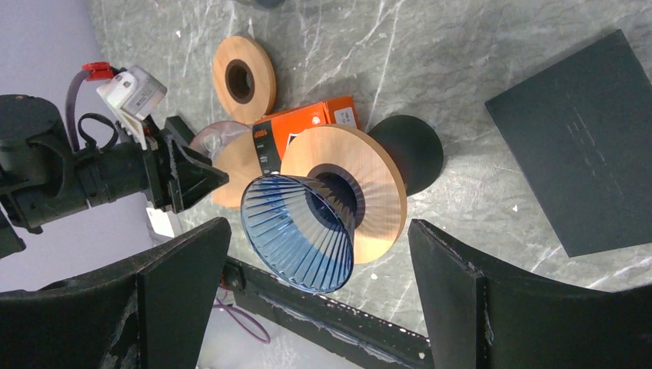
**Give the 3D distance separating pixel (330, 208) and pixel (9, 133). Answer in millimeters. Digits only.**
271

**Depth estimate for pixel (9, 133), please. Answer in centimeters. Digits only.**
26.5

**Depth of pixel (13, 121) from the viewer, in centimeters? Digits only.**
26.9

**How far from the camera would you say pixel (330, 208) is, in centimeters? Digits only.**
20.2

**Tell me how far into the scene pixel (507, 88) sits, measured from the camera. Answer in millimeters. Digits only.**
303

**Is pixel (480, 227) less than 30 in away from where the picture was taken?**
yes

